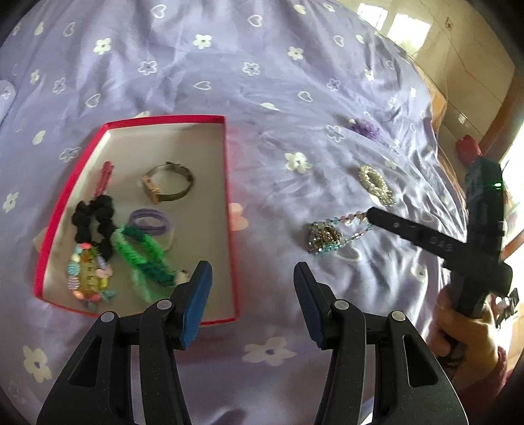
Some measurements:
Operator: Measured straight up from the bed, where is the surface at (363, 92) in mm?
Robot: 71 mm
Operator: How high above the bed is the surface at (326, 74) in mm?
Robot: 83 mm
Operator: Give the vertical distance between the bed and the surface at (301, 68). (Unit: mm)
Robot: 79 mm
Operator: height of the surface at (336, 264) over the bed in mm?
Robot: 0 mm
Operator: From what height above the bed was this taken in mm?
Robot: 179 mm
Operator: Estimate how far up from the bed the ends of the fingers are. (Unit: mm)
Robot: 54 mm
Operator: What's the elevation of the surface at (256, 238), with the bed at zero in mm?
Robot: 0 mm
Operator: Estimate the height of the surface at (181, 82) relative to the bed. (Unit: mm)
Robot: 38 mm
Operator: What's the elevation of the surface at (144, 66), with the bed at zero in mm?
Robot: 76 mm
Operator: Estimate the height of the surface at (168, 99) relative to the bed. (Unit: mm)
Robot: 20 mm
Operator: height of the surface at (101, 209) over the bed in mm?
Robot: 16 mm
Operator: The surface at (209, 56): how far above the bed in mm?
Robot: 84 mm
